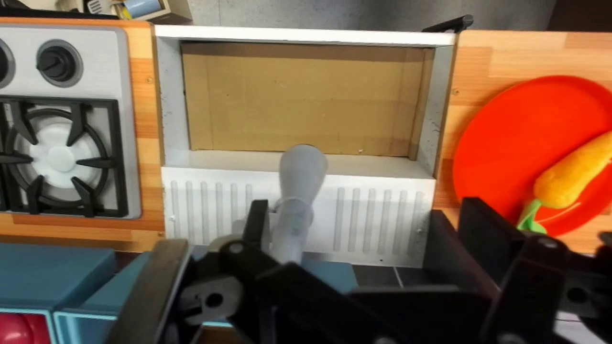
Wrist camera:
[request] What distance is the surface at (428, 57) from the camera at in millimeters? Use a full sentence.
[reply] The image puts the surface at (428, 57) at a depth of 437 millimeters.
[request] How far apart are the surface at (428, 57) and the surface at (147, 249) in real space, point to point in millimeters? Use a full sentence.
[reply] The real-world distance between the surface at (428, 57) and the surface at (147, 249) is approximately 434 millimeters.
[request] Depth estimate for the surface at (291, 35), please. Give it in millimeters. Use a full sentence.
[reply] Seen from the camera, the surface at (291, 35) lies at a depth of 386 millimeters.
[request] Which one is more in the foreground, the surface at (551, 247) or the surface at (402, 131)? Use a full sentence.
[reply] Of the surface at (402, 131) and the surface at (551, 247), the one nearer the lens is the surface at (551, 247).
[request] What's the z-distance of the surface at (506, 180) from the camera in millimeters? Use a full sentence.
[reply] The camera sees the surface at (506, 180) at a depth of 396 millimeters.
[request] Report the depth value at the surface at (147, 249). Give it in millimeters. Use a full sentence.
[reply] From where the picture was taken, the surface at (147, 249) is about 456 millimeters away.
[request] Checking: how far is the surface at (322, 327) from my camera right now in millimeters? Use a full sentence.
[reply] The distance between the lens and the surface at (322, 327) is 74 millimeters.
